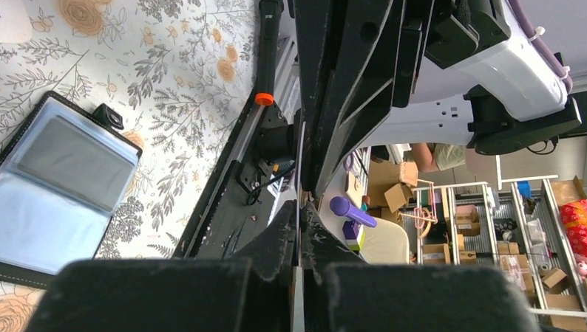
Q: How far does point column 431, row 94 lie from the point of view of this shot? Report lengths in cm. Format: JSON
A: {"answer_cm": 81.7}
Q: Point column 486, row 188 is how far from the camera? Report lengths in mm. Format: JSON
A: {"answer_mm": 4151}
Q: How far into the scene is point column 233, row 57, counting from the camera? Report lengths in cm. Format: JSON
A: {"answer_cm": 54.5}
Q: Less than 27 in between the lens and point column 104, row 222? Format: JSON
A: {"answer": true}
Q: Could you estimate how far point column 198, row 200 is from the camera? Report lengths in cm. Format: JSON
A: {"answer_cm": 43.5}
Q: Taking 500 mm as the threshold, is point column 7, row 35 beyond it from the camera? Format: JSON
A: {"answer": false}
